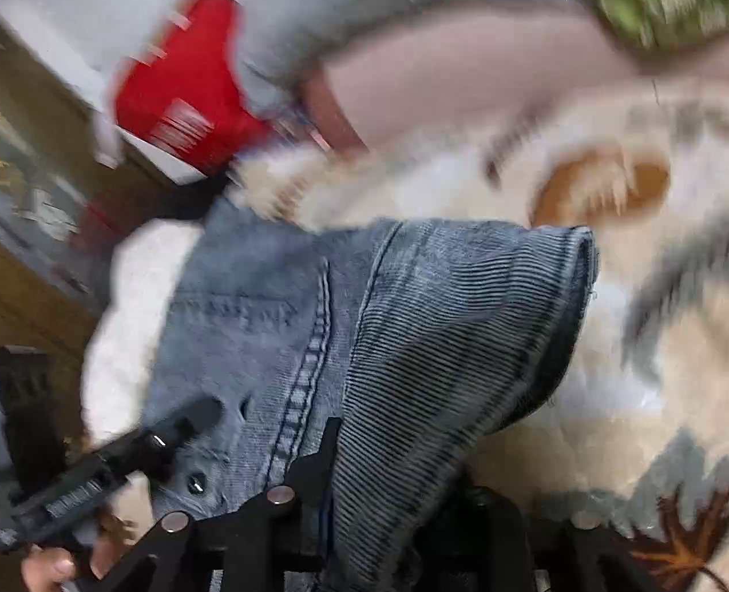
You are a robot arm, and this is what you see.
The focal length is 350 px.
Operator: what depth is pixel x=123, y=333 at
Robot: 20.8in
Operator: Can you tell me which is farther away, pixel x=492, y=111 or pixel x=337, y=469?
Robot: pixel x=492, y=111
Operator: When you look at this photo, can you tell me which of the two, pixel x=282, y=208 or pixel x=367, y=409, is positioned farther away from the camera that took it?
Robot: pixel x=282, y=208
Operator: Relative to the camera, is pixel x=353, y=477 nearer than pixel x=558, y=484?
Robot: yes
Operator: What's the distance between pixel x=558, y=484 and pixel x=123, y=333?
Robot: 26.1in
